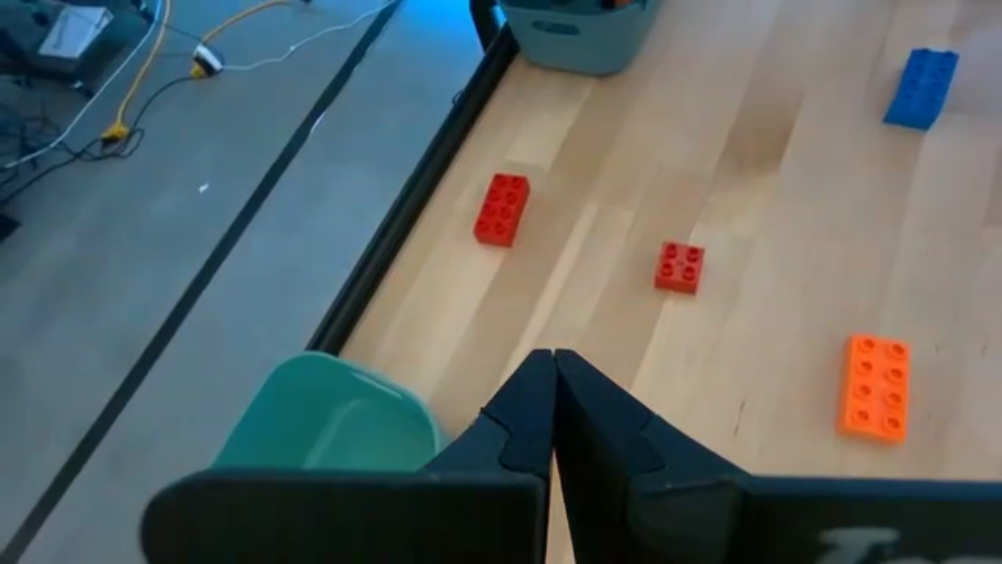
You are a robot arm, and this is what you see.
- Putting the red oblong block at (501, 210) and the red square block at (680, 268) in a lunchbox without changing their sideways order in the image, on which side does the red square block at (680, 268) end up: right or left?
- Right.
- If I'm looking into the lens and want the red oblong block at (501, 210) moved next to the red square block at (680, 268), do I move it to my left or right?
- Left.
